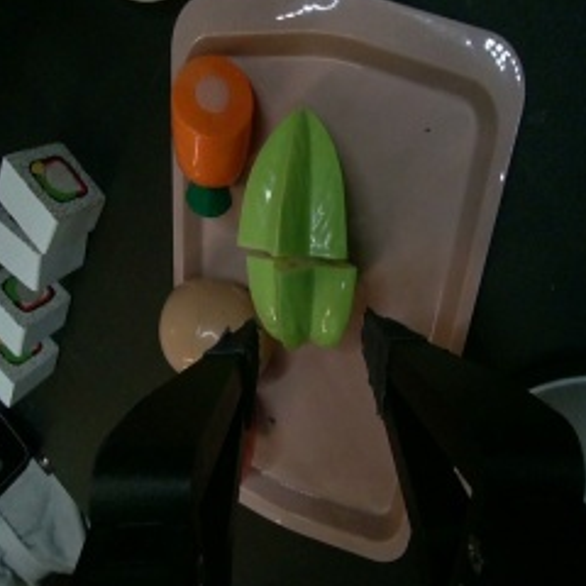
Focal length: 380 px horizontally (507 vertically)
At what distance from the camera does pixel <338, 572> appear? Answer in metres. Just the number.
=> 0.250
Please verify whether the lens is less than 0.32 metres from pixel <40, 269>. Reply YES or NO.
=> YES
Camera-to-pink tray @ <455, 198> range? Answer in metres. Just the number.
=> 0.161
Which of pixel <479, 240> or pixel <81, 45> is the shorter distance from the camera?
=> pixel <479, 240>
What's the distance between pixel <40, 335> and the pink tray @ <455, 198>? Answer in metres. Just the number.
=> 0.240
